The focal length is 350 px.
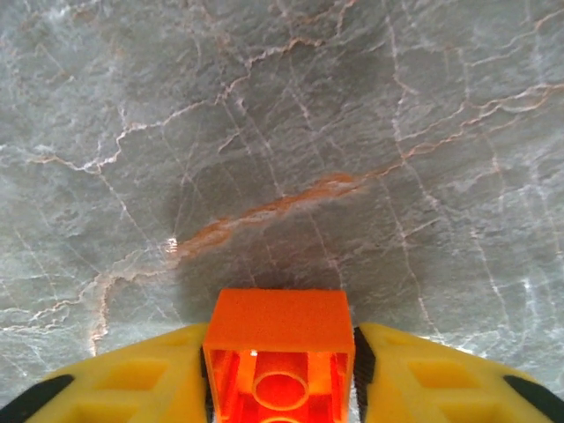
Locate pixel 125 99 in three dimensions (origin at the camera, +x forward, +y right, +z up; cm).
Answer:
(7.5, -3.5, 2.4)

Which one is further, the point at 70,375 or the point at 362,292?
the point at 362,292

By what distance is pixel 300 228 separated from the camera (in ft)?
0.281

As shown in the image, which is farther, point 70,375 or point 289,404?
point 289,404

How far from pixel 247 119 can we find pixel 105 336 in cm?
8.0

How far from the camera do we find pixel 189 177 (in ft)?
0.268

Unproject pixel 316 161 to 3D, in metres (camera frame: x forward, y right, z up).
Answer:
(0.078, 0.007, 0.011)

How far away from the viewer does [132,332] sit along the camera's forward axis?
10.3 cm

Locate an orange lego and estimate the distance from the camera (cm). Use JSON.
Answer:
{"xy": [278, 324], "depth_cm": 8.2}

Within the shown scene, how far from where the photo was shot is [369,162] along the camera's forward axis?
78 mm

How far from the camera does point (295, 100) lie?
7.3 centimetres

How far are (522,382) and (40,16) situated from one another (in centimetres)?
11.6

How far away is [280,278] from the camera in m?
0.092

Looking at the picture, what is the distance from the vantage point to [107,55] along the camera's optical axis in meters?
0.072

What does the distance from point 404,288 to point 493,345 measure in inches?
1.33

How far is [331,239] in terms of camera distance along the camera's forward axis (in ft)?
0.283

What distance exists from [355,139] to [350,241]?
2.5 centimetres
